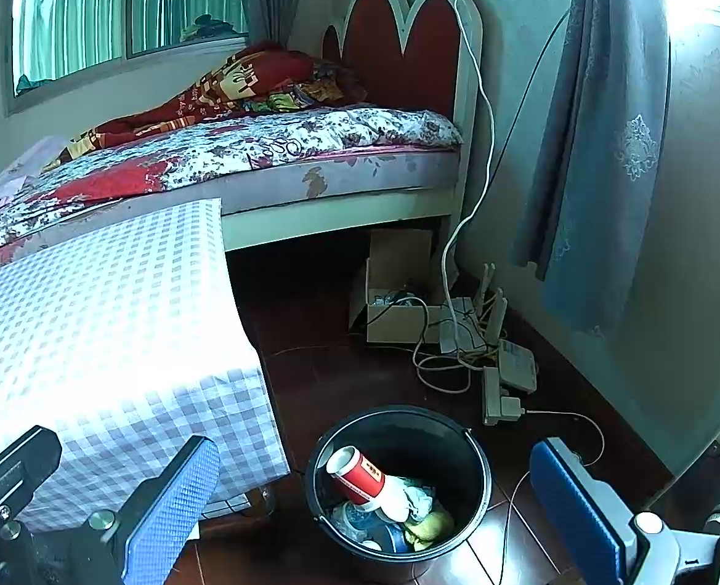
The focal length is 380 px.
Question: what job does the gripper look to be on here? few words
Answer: probably handling trash in a bin

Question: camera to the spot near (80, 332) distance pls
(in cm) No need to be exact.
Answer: 38 centimeters

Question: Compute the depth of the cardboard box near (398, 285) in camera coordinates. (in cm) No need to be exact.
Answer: 119 centimeters

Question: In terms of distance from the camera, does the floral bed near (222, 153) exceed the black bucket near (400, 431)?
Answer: Yes

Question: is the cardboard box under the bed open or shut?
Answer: open, flap up

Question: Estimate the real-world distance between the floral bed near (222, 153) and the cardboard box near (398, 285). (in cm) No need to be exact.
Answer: 66 centimeters

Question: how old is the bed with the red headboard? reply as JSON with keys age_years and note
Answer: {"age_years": null, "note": "can't tell the bed's age from a photo"}

